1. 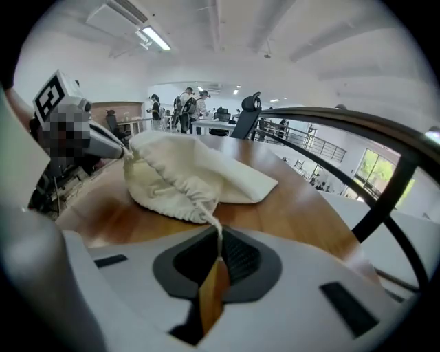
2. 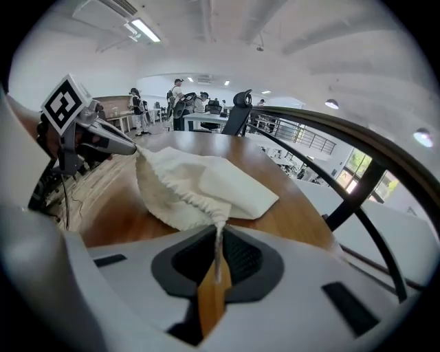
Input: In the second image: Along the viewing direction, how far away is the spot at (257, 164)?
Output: approximately 0.420 m
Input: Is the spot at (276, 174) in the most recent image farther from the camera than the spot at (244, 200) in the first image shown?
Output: yes
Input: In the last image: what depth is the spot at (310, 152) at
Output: approximately 4.333 m
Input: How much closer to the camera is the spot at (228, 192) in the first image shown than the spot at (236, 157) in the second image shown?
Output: 0.267 m
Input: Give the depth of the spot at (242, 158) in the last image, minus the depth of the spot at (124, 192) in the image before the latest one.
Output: 0.278 m
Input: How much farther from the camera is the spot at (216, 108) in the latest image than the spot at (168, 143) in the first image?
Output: 2.534 m
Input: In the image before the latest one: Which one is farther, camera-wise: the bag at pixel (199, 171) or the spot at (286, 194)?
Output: the spot at (286, 194)
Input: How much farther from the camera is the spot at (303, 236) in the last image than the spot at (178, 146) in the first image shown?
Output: 0.024 m
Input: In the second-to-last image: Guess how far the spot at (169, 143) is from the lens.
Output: approximately 0.145 m
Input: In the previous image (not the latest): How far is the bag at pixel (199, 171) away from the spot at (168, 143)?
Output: approximately 0.065 m
